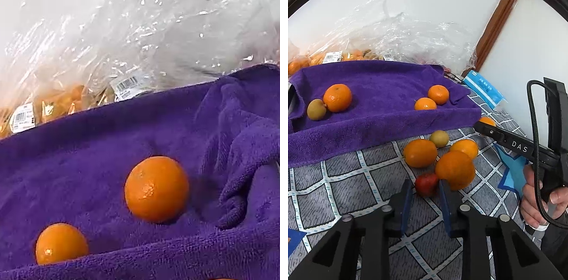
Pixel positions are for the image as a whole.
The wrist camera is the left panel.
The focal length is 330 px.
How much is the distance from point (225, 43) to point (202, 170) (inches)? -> About 6.3 inches
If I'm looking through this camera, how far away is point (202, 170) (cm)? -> About 22.9 centimetres
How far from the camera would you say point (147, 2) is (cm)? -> About 35.3 centimetres
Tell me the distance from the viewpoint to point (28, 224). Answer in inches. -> About 9.5 inches
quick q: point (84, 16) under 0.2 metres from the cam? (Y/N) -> N
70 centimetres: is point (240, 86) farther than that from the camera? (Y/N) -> N
